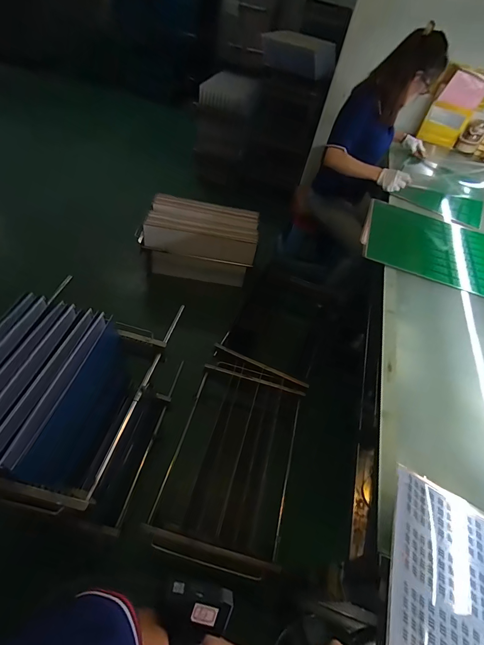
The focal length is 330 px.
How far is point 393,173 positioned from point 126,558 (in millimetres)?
1668

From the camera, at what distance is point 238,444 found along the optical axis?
3.517 ft

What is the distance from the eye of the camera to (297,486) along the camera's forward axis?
1275 mm

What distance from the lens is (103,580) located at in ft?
2.79

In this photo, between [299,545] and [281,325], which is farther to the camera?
[281,325]

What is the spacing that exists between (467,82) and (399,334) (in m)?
1.91

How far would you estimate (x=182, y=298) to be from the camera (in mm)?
1432

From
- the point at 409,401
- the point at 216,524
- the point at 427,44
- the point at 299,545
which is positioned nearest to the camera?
the point at 409,401

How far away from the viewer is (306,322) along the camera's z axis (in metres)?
1.50

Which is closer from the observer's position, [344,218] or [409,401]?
[409,401]

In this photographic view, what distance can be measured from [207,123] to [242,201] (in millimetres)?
614

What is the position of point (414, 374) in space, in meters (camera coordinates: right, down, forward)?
(0.408, 0.122, 0.773)

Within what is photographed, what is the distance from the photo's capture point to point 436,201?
7.287 ft

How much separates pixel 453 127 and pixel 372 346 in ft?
6.18

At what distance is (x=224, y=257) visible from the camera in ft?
6.08

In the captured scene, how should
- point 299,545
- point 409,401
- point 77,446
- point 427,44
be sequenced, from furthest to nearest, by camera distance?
point 427,44, point 299,545, point 77,446, point 409,401

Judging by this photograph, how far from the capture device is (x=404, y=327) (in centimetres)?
87.2

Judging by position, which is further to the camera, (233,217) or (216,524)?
(233,217)

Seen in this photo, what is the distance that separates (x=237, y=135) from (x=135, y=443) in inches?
90.82

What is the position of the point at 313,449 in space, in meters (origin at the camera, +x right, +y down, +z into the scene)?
(0.285, 0.510, 1.307)

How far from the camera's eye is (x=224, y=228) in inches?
74.63

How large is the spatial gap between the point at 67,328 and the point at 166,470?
59.7 cm

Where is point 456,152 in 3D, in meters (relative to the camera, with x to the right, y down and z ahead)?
(1.352, -1.070, 2.055)
